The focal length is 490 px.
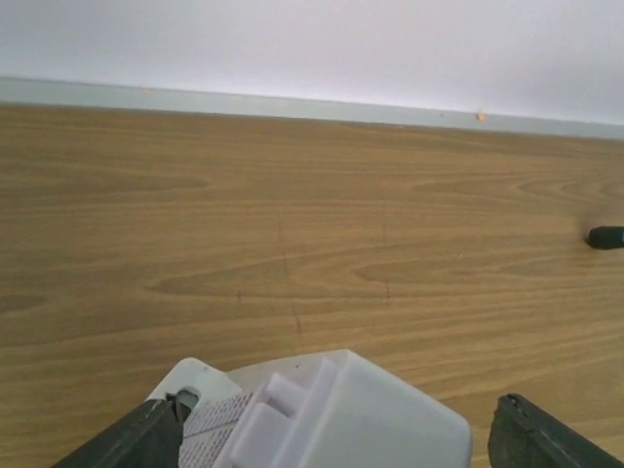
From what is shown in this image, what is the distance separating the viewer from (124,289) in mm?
268

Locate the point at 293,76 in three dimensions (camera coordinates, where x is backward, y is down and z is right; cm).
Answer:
(-36.3, -11.6, -1.3)

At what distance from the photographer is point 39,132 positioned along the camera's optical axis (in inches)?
11.85

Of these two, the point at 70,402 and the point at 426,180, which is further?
the point at 426,180

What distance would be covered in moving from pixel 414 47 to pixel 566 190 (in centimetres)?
18.4

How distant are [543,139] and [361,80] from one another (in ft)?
0.615

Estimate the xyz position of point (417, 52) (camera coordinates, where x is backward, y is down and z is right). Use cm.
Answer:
(-36.5, -13.5, 7.9)

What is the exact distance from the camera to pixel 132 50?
319 mm

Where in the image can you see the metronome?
(345, 458)

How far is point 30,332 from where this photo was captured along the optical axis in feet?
0.804

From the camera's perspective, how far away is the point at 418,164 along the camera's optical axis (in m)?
0.378

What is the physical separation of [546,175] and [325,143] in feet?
0.663

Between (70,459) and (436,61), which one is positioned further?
(436,61)

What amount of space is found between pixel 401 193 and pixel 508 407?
0.915 ft

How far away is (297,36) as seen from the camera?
0.333m

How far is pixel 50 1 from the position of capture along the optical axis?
0.282 m

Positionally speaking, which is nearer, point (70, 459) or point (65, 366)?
point (70, 459)

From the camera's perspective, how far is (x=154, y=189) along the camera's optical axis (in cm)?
30.3
